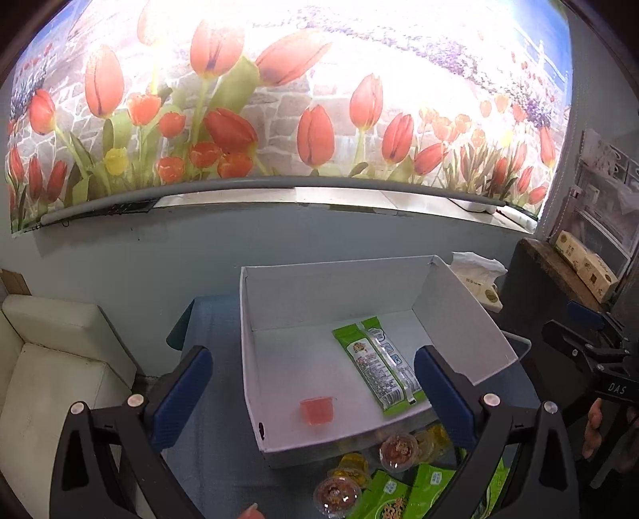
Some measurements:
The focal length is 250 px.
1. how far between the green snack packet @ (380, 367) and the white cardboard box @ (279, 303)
About 0.161 metres.
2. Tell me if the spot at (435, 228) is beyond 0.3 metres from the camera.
Yes.
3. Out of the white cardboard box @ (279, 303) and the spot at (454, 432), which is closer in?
The spot at (454, 432) sits closer.
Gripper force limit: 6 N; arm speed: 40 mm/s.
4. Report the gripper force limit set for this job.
The gripper force limit is 6 N.
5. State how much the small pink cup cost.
I can't tell its price from the photo.
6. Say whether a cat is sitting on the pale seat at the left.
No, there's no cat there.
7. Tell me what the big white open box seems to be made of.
It seems to be made of cardboard.
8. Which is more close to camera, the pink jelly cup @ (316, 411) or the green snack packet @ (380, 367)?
The pink jelly cup, it seems.
